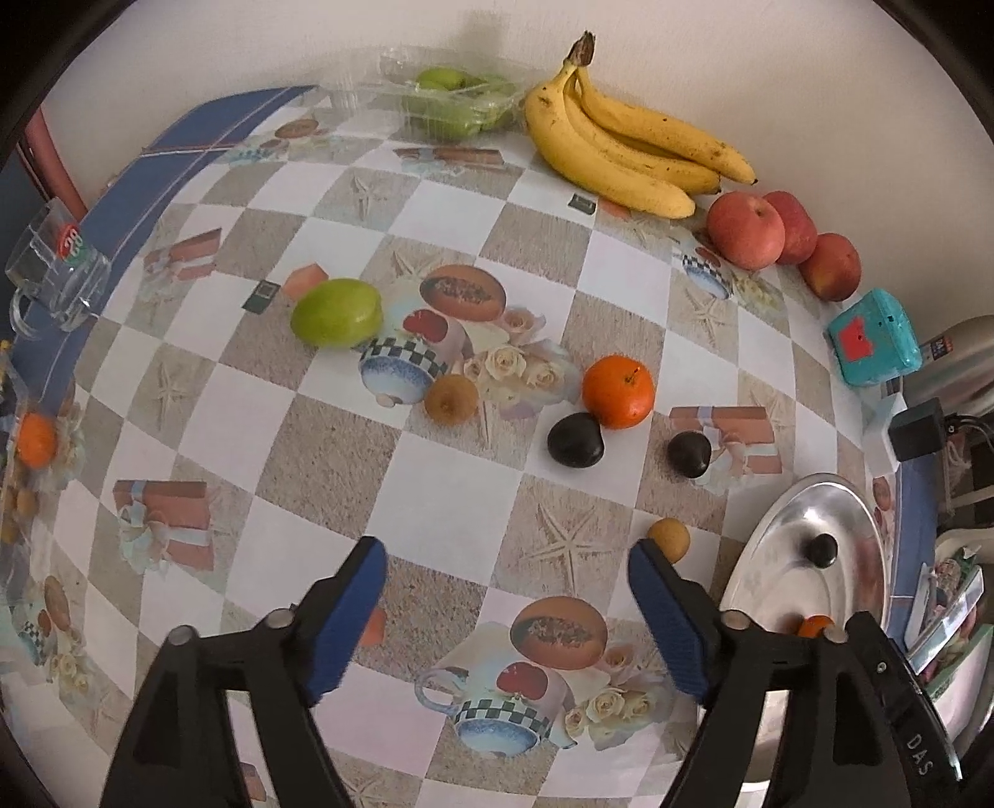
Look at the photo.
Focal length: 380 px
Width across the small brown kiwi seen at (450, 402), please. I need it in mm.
about 27 mm
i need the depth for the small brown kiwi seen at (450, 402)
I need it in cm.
about 18.2 cm
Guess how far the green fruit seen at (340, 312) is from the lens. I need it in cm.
about 17.3 cm
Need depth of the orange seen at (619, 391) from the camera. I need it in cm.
about 18.5 cm
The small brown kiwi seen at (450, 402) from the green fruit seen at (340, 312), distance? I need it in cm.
about 7.4 cm
